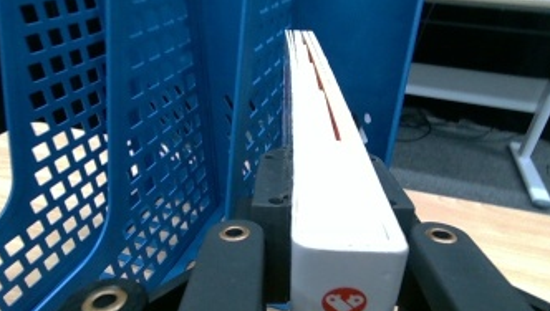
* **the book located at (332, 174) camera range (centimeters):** 8.2
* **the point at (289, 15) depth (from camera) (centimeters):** 25.8
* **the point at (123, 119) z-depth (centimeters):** 23.1
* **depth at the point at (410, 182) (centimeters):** 145.6
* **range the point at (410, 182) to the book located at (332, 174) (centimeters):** 148.1
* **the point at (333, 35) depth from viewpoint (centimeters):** 27.0
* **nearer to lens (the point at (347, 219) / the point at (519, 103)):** point at (347, 219)
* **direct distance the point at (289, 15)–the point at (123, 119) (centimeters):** 13.4
